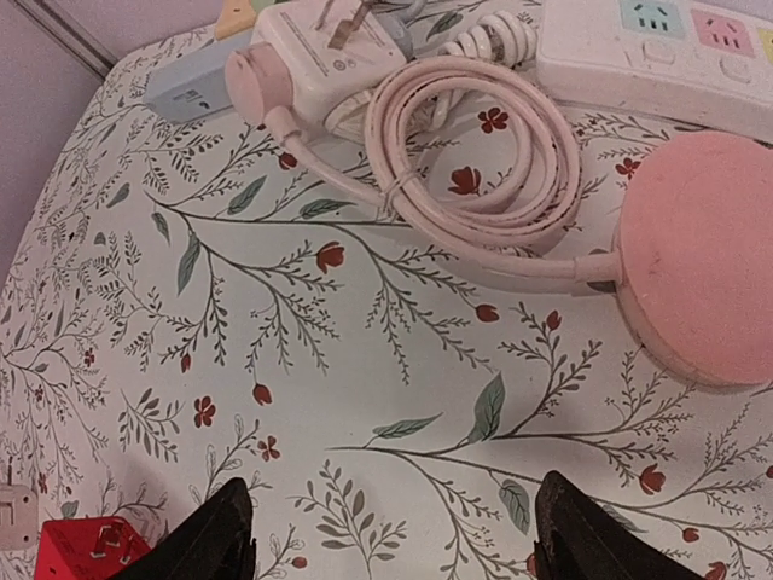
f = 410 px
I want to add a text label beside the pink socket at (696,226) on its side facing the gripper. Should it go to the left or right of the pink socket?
left
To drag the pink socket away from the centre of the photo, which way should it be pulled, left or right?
right
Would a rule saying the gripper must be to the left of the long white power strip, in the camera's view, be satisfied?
yes
